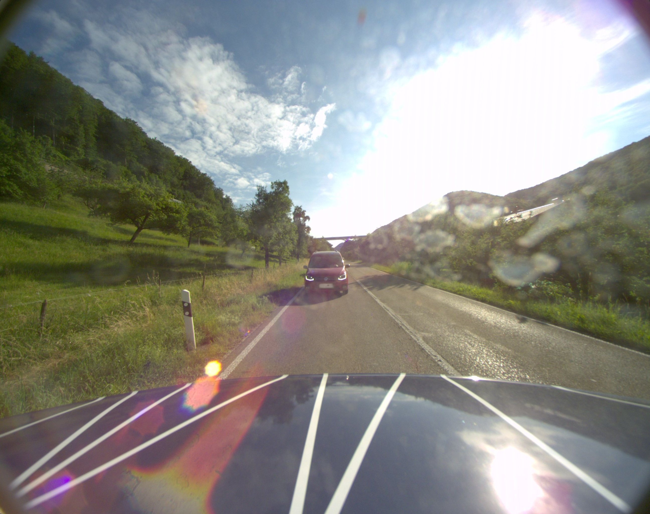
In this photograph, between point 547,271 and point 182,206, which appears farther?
point 182,206

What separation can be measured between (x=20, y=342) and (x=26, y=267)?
34.3ft

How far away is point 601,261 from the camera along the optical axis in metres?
8.50

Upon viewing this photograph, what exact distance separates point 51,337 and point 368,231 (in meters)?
72.3

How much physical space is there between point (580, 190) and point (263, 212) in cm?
2511

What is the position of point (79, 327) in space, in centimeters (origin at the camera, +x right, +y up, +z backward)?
(-540, -148, -499)

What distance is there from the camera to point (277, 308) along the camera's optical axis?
24.4 ft

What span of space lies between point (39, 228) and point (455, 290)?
31267 mm

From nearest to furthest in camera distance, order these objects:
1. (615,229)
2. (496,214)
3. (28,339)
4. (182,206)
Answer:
(28,339) → (615,229) → (182,206) → (496,214)

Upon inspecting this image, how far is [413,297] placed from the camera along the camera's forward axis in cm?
846

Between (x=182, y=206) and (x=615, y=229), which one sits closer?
(x=615, y=229)

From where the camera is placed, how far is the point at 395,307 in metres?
7.14

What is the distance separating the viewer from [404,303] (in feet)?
24.7

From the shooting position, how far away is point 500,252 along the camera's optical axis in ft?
30.5

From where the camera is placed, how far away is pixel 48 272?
10.8 m

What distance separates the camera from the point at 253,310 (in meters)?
6.86

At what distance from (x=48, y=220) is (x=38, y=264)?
1763 centimetres

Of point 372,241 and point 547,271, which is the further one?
point 372,241

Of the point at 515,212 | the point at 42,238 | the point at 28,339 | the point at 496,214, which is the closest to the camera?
the point at 28,339

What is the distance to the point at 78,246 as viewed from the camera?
16.3 meters

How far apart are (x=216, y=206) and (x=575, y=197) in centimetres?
4322

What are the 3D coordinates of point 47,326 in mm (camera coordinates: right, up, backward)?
(-5827, -1396, -4761)

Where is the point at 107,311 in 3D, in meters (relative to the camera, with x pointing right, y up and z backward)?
(-6.62, -1.57, -6.91)
